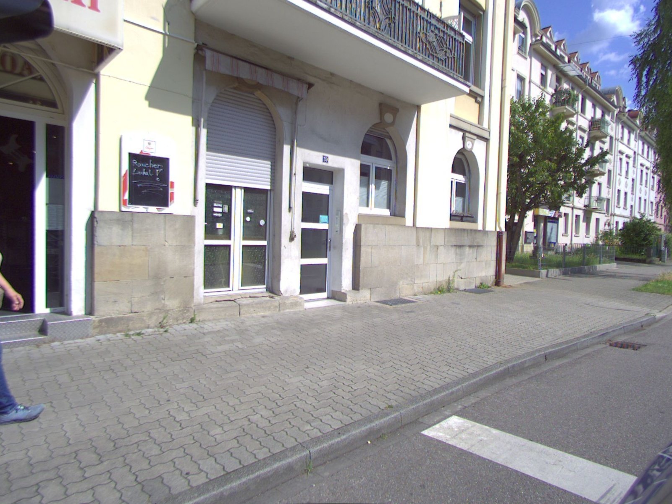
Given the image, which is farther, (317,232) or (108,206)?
(317,232)

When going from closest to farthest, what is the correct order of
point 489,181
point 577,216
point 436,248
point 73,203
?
1. point 73,203
2. point 436,248
3. point 489,181
4. point 577,216

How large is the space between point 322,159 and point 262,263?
2071 mm

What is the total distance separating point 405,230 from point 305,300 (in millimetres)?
2927

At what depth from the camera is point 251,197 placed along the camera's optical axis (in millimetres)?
7484

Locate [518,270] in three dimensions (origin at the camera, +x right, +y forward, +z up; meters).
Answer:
(6.71, 15.32, -0.66)

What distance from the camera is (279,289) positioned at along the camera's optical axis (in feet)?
23.3

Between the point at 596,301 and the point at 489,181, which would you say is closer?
the point at 596,301

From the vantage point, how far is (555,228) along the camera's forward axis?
30.8 m

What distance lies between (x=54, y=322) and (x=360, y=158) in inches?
229

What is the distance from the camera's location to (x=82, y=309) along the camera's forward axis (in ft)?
16.6

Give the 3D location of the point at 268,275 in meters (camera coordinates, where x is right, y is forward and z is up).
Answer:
(-1.16, 7.20, -0.40)

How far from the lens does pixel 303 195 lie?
287 inches

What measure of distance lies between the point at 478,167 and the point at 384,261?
15.6 feet

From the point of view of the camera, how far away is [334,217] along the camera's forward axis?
8.17 metres

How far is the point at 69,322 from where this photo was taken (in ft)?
15.7

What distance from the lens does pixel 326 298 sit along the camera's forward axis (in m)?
8.07

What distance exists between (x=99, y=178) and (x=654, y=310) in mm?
11168

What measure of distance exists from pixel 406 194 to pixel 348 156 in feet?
6.40

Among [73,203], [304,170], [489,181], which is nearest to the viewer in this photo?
[73,203]

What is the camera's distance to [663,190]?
16465mm

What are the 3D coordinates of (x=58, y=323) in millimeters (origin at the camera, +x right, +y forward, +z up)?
(-3127, 4712, -775)

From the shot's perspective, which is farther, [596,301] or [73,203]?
[596,301]
